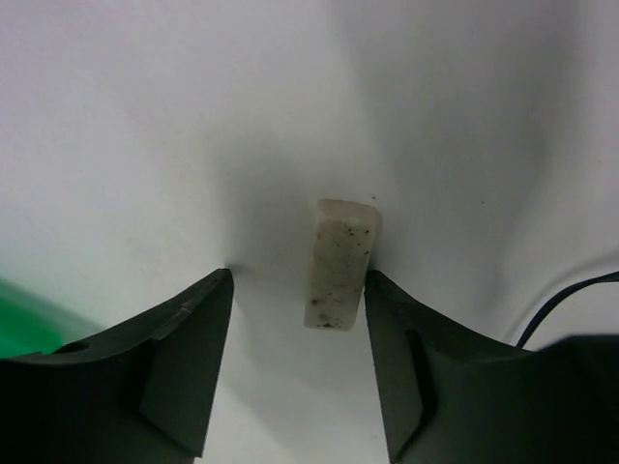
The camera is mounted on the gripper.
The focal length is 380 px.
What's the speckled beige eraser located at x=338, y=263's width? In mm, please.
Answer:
Close to 20 mm.
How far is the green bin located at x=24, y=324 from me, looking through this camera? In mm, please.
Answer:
It's roughly 160 mm from the lens.
